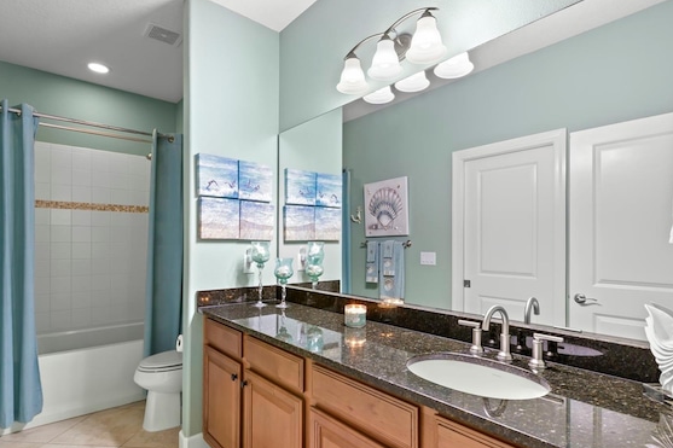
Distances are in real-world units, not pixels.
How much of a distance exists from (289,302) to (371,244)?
0.77 metres

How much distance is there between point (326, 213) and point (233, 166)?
0.66 meters

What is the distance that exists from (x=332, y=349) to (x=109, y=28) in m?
2.62

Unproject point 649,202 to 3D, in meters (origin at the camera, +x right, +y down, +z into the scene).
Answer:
(0.86, -0.06, 1.04)

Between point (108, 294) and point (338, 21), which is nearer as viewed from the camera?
point (338, 21)

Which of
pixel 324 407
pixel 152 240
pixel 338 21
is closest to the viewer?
pixel 324 407

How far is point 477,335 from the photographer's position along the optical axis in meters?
1.29

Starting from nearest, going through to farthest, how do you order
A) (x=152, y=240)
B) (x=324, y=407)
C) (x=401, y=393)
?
(x=401, y=393), (x=324, y=407), (x=152, y=240)

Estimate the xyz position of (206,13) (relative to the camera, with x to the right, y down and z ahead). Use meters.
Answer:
(-0.78, -1.26, 2.32)

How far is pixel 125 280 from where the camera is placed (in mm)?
3639

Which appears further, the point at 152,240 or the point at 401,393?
the point at 152,240

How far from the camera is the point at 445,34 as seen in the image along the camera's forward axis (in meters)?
1.61

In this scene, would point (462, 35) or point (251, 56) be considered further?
point (251, 56)

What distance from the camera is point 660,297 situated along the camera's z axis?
1015 mm

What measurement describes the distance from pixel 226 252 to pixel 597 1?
2082mm

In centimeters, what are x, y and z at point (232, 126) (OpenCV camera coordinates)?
(-66, -62, 242)

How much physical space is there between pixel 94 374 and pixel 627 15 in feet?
11.6

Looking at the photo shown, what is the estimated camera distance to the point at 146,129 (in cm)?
380

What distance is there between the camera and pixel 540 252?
1256mm

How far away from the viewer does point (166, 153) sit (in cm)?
296

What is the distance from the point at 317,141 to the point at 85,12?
166cm

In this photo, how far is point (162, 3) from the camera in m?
2.32

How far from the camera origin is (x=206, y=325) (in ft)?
7.11
